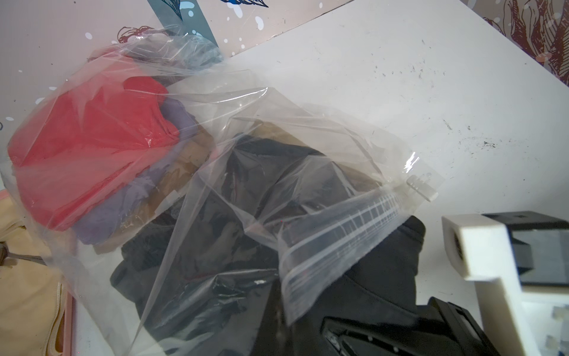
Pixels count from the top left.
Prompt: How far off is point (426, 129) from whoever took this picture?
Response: 35.8cm.

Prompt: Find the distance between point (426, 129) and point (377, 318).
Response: 33.6cm.

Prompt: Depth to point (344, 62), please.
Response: 43.1cm.

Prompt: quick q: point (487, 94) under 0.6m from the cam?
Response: Yes.

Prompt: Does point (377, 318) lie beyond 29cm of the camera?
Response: No.

